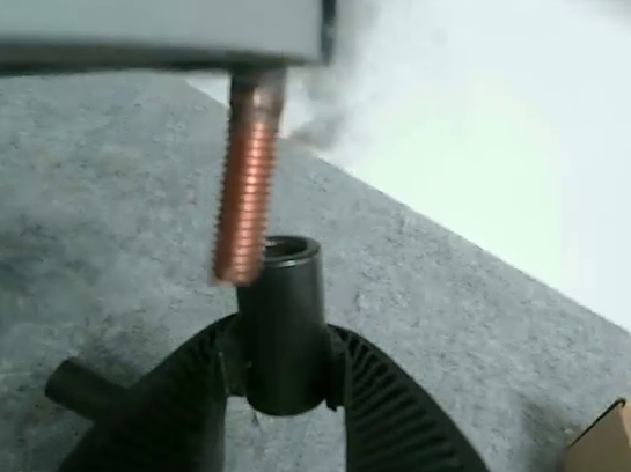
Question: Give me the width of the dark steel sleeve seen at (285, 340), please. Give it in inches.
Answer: 0.7 in

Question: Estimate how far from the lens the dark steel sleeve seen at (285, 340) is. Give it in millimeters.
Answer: 110 mm

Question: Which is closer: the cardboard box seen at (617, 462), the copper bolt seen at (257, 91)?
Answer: The copper bolt

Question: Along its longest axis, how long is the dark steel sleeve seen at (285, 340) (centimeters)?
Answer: 3.9 cm

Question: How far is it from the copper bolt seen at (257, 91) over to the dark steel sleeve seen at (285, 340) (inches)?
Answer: 2.0 in

